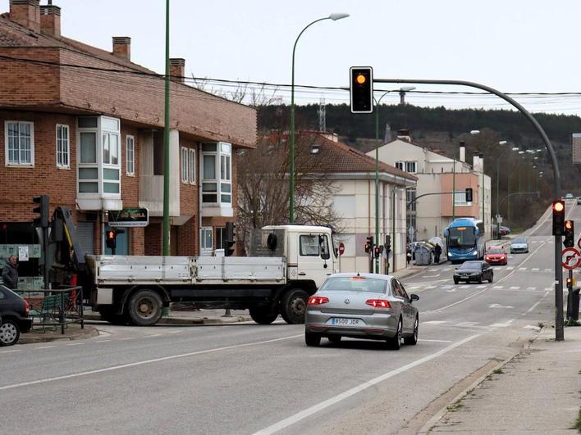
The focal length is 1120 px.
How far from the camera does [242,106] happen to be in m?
51.2

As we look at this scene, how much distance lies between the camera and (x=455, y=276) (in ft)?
228

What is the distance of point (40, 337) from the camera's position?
23691 mm

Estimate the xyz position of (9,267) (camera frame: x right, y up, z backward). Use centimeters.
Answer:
(-703, -125, -2801)

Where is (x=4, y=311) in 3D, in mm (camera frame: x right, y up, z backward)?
(-5644, -1862, -22098)

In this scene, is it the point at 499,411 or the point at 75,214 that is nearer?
the point at 499,411

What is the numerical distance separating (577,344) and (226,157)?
2771cm

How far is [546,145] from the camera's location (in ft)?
79.4

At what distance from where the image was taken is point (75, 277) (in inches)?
1115

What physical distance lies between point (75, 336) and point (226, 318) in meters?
11.2

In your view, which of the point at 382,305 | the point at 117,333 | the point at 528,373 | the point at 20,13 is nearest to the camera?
the point at 528,373

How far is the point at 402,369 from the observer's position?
682 inches

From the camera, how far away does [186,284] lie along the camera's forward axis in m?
29.3

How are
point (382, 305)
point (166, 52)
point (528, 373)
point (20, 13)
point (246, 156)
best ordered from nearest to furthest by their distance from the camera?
point (528, 373) < point (382, 305) < point (166, 52) < point (20, 13) < point (246, 156)

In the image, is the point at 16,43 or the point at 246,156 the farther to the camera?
the point at 246,156

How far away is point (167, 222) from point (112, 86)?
271 inches

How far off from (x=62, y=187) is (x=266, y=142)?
32404mm

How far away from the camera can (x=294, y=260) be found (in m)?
30.4

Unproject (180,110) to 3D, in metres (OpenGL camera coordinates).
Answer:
(-4.31, 4.22, -44.00)

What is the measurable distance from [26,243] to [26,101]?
4.78 metres

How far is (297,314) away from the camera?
30515 millimetres

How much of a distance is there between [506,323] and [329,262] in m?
8.05

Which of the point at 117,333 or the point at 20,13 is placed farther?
the point at 20,13
